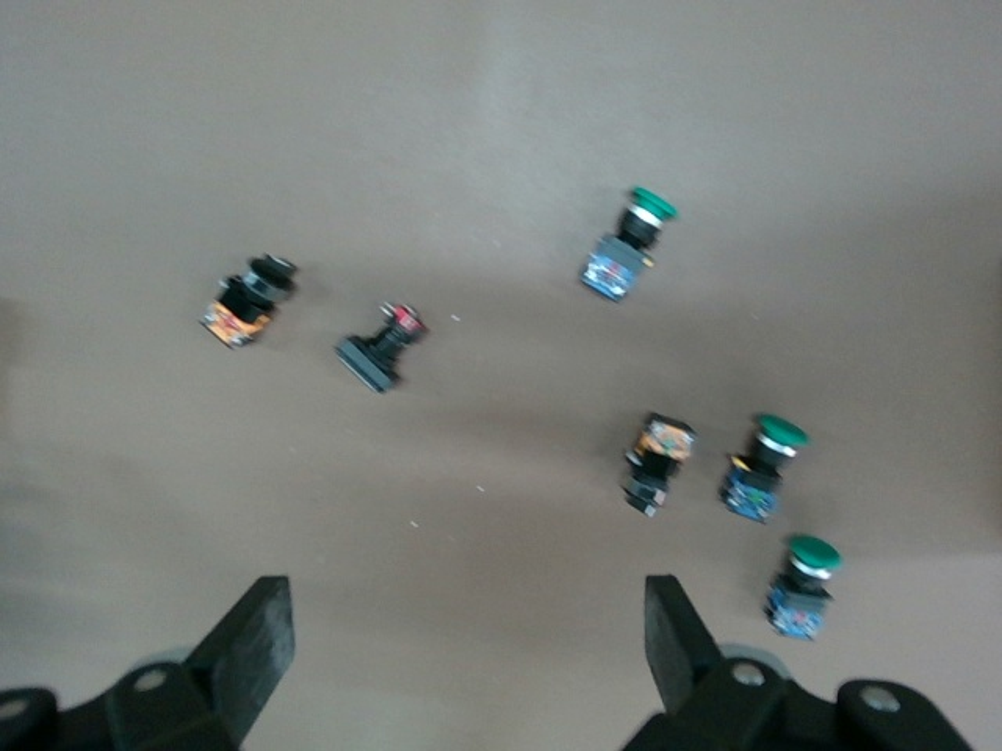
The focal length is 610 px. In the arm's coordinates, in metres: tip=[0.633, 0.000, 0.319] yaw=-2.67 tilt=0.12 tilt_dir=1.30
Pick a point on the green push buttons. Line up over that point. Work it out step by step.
Green push buttons: pixel (763, 463)
Spot straight below the gripper: (520, 368)
Gap right in the picture ≈ 0.188 m
Gap up in the picture ≈ -0.072 m
Picture right, in the arm's axes = (cos(yaw), sin(yaw)) = (cos(-2.67), sin(-2.67)) = (-0.891, -0.454)
Picture up, in the arm's axes = (-sin(yaw), cos(yaw)) = (0.454, -0.891)
Move = gap right × picture right + gap up × picture up = 0.188 × (-0.891, -0.454) + (-0.072) × (0.454, -0.891) = (-0.200, -0.021) m
New position = tip + move = (0.633, 0.000) + (-0.200, -0.021) = (0.433, -0.021) m
Length of the move = √((-0.200)² + (-0.021)²) = 0.201 m
Lined up already (within 0.02 m)? 0.201 ≥ 0.02, so no
